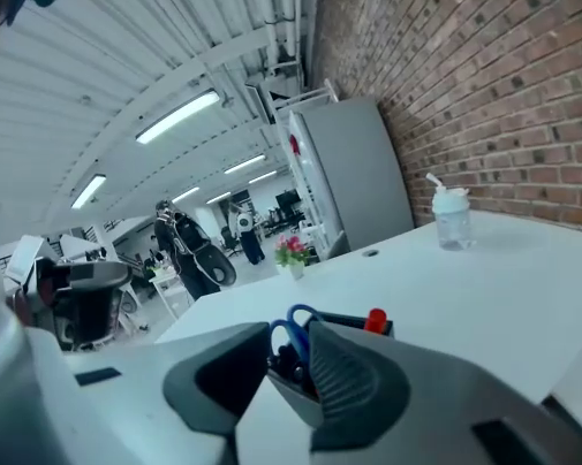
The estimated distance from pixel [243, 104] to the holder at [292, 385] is 3.40 m.
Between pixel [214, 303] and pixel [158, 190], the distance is 4.80 m.
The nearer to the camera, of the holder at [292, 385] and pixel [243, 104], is the holder at [292, 385].
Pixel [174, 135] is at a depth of 2.43 m.
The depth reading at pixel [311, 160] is 0.98 m.
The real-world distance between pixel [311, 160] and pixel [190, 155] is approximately 3.45 m.
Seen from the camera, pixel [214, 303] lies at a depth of 0.60 m.
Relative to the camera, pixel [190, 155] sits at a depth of 3.27 m.
